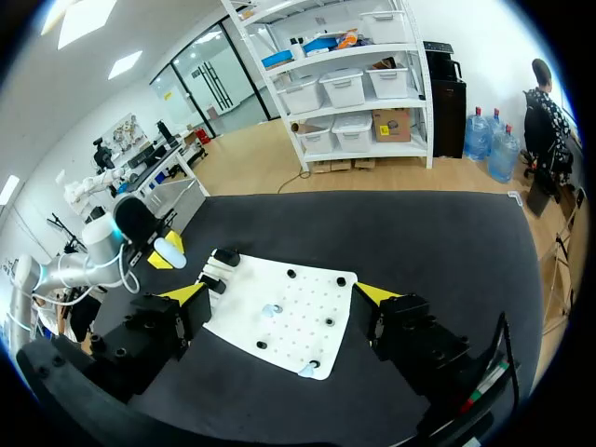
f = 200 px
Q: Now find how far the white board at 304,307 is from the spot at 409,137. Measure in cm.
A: 166.2 cm
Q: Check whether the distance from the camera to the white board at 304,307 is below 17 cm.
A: nope
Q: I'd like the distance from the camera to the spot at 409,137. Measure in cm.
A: 131.8 cm
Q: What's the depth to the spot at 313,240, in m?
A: 0.343 m
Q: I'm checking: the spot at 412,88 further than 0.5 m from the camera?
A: yep
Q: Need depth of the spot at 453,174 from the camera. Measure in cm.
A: 114.0 cm
